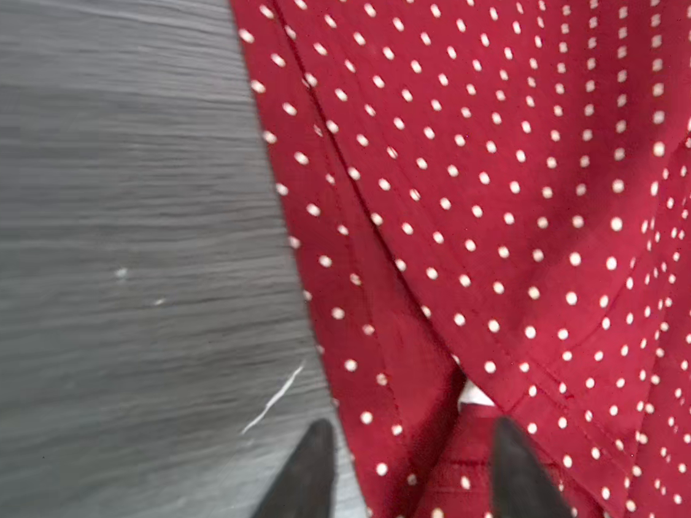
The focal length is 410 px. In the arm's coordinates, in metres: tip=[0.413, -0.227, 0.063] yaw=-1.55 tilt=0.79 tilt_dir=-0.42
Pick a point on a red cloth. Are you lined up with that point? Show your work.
Red cloth: pixel (608, 206)
Where the gripper would land if lowered vertically: (349, 409)
Gap right in the image ≈ 0.089 m
Gap up in the image ≈ 0.064 m
Image right, in the arm's axes = (cos(yaw), sin(yaw)) = (cos(-1.55), sin(-1.55)) = (0.021, -1.000)
Image up, in the arm's axes = (-sin(yaw), cos(yaw)) = (1.000, 0.021)
Move = gap right * image right + gap up * image up = 0.089 * (0.021, -1.000) + 0.064 * (1.000, 0.021) = (0.066, -0.088) m
Target = tip + move = (0.413, -0.227) + (0.066, -0.088) = (0.479, -0.315) m
Length of the move = sqrt(0.066^2 + (-0.088)^2) = 0.110 m
Lined up (within 0.02 m)? 0.110 >= 0.02, so no
